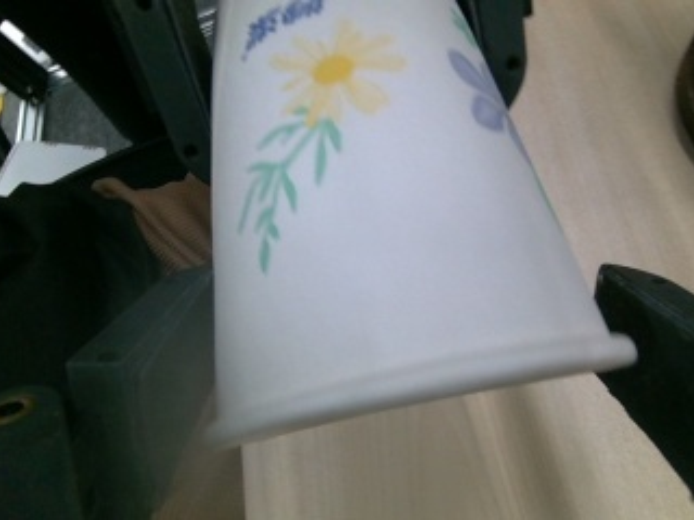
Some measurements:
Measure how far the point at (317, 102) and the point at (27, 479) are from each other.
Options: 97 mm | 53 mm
53 mm
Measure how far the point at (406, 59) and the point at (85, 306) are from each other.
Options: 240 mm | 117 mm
240 mm
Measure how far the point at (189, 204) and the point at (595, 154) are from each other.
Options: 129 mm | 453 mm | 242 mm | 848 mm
242 mm
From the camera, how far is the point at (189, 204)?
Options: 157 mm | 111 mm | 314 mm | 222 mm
314 mm
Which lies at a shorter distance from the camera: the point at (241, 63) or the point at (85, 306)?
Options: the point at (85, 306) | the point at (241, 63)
the point at (241, 63)
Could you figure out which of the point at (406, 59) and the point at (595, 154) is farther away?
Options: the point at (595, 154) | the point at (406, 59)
the point at (595, 154)
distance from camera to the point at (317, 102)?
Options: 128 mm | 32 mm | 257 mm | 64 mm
64 mm
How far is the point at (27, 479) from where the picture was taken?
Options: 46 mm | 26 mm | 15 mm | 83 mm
46 mm
